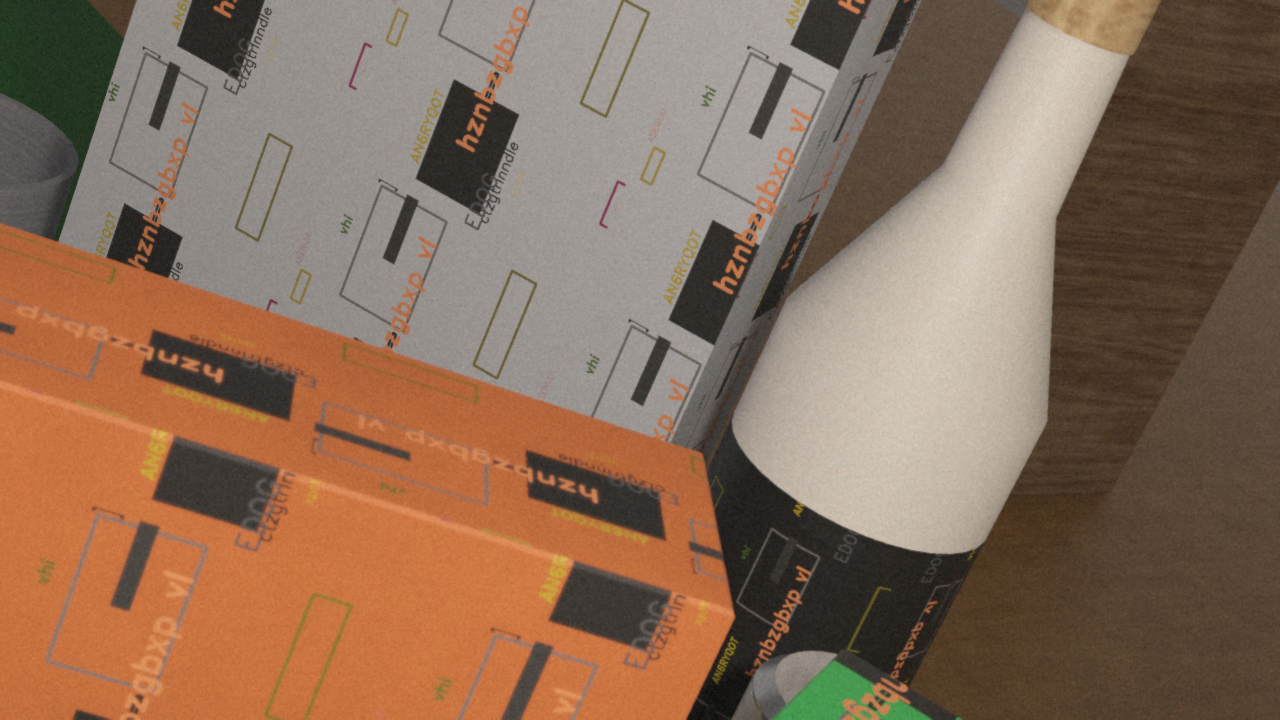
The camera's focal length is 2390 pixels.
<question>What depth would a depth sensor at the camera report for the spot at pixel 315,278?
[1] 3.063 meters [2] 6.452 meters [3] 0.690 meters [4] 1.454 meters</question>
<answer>3</answer>
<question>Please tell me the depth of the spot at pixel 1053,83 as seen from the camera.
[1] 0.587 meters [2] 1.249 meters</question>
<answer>1</answer>
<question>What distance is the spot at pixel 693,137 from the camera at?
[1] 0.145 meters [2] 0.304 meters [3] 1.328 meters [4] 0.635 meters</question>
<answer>4</answer>
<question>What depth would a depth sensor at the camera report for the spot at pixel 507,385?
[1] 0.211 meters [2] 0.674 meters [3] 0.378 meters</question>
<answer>2</answer>
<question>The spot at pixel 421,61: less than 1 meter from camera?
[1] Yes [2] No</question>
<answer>1</answer>
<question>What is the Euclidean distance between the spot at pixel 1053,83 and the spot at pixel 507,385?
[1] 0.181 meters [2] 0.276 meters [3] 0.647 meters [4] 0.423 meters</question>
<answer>1</answer>
